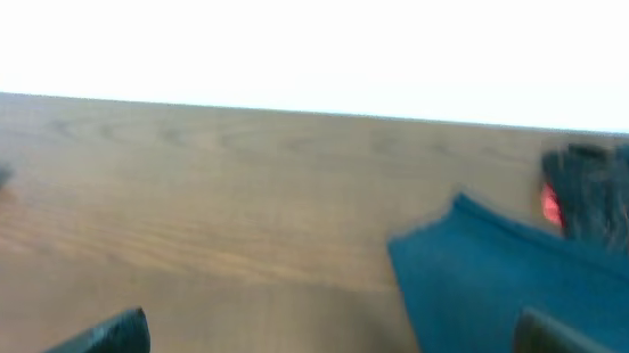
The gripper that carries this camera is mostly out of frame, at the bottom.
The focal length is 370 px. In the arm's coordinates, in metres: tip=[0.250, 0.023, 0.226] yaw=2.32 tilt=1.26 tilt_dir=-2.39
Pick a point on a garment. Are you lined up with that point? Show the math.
Garment: pixel (482, 267)
Where the gripper would land if it went straight down: below the picture
Offset right in the picture ≈ 0.156 m
Offset up in the picture ≈ 0.197 m
Picture right, in the arm's axes = (cos(yaw), sin(yaw)) = (cos(2.32), sin(2.32)) = (-0.681, 0.732)
Picture up, in the arm's axes = (-sin(yaw), cos(yaw)) = (-0.732, -0.681)
Move = offset right × picture right + offset up × picture up = 0.156 × (-0.681, 0.732) + 0.197 × (-0.732, -0.681) = (-0.250, -0.020) m
New position = tip + move = (0.250, 0.023) + (-0.250, -0.020) = (0.000, 0.003) m
Length of the move = √((-0.250)² + (-0.020)²) = 0.251 m
Lined up (within 0.02 m)? 0.251 ≥ 0.02, so no
